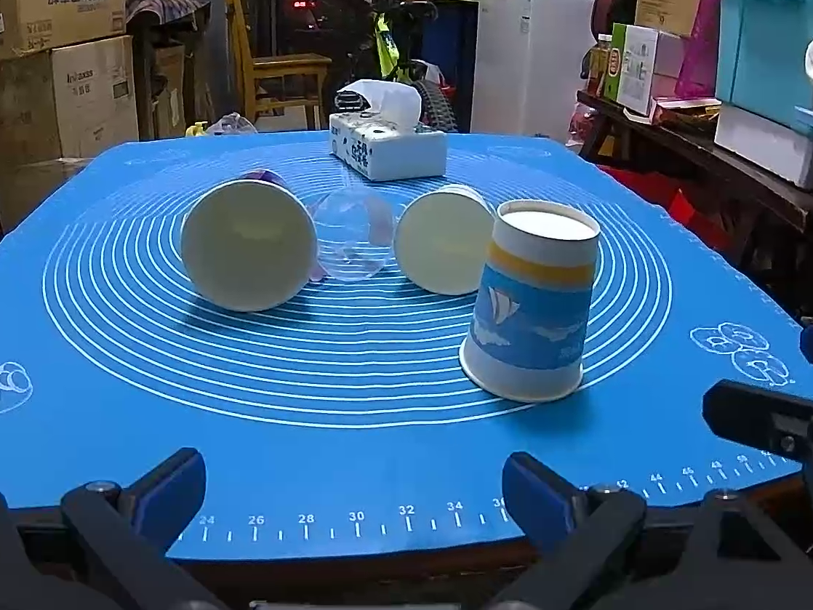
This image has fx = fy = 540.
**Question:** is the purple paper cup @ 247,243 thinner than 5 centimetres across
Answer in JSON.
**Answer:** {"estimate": false}

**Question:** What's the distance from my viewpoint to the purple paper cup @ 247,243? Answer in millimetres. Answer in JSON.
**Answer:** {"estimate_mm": 313}

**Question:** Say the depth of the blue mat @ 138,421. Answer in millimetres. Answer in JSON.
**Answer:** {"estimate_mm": 246}

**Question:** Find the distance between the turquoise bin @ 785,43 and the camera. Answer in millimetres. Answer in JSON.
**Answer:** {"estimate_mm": 594}

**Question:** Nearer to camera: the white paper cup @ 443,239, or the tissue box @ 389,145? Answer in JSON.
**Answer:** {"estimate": "white paper cup"}

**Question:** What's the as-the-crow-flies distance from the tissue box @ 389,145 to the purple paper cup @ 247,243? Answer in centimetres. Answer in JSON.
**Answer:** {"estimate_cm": 27.9}

